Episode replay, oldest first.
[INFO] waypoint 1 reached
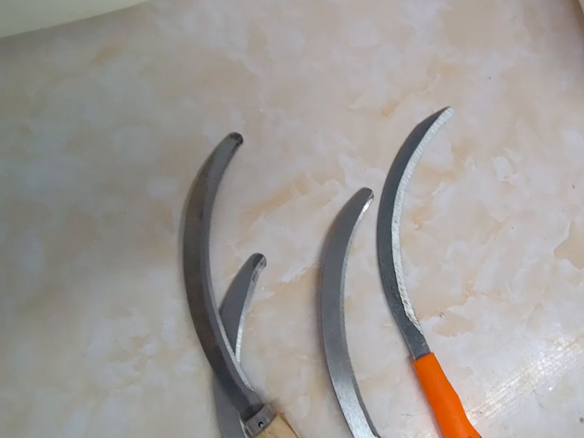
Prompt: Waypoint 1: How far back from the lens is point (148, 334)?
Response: 25.5 cm.

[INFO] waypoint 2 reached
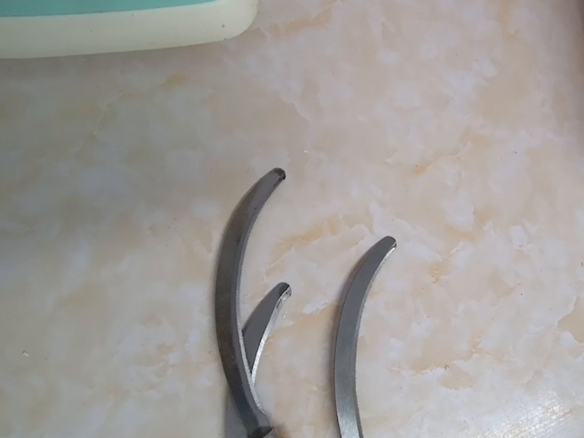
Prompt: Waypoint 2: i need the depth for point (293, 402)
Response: 26.8 cm.

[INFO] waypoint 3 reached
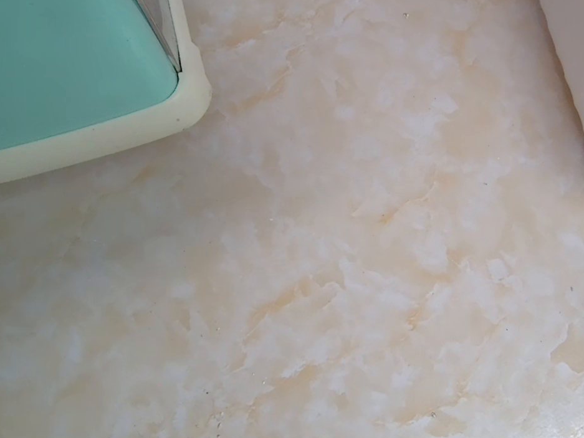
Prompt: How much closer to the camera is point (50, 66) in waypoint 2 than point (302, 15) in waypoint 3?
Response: 5.8 cm.

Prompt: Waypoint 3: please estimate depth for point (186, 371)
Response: 29.2 cm.

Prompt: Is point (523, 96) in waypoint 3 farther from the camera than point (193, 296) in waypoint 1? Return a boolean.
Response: True

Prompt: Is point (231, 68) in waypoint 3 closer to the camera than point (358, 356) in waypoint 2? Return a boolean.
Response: False

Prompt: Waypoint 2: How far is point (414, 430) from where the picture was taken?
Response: 26.9 cm.

